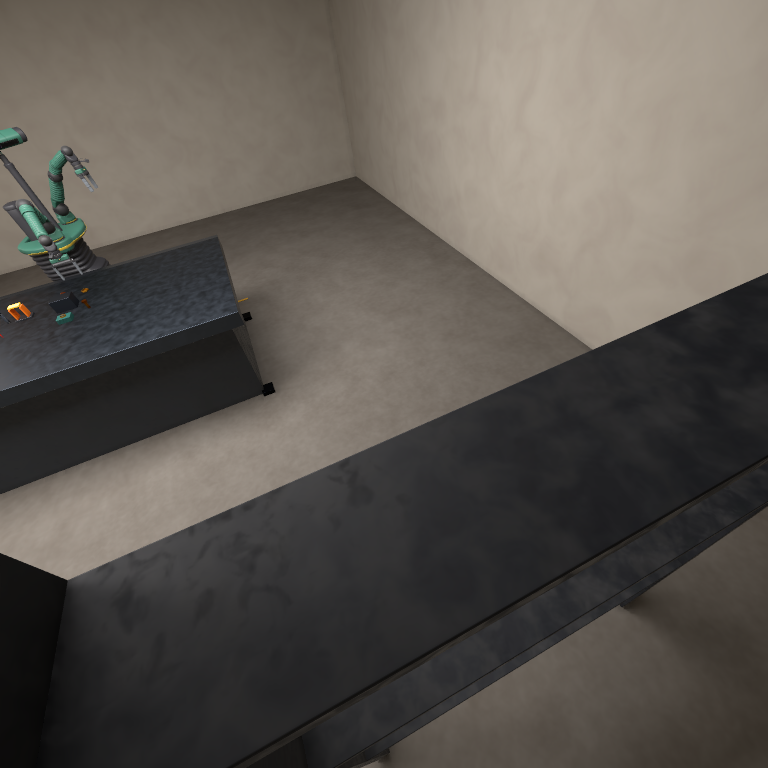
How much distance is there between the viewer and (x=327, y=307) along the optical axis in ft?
12.661

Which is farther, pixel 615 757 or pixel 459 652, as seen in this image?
pixel 615 757

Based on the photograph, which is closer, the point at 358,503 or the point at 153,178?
the point at 358,503

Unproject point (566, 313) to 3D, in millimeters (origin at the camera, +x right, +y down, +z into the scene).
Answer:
(1539, -595, 3104)

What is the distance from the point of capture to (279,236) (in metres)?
5.230

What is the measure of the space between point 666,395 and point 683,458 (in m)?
0.073

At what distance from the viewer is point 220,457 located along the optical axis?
269.2 cm

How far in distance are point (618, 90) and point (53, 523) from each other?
442.5 cm

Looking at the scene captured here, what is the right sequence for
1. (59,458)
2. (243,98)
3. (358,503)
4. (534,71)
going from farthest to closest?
(243,98) → (59,458) → (534,71) → (358,503)

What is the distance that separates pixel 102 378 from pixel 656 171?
361.7 cm

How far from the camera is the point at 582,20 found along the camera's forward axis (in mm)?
2122

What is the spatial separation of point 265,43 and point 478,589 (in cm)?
700.2

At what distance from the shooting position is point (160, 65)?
4.786 meters

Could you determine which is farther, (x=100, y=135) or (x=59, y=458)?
(x=100, y=135)

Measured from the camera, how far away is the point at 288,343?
138.57 inches

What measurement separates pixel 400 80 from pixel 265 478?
4.458 m

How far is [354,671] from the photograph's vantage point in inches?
9.53

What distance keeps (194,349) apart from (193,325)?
26.4 centimetres

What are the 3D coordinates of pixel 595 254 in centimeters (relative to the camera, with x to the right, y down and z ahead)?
(150.9, -92.4, 262.7)

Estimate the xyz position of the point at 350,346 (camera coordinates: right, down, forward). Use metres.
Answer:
(-0.308, -0.344, 3.379)

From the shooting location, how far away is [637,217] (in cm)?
225.4

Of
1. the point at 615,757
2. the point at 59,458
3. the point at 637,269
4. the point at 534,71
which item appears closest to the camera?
the point at 615,757

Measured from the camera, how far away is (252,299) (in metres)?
4.148
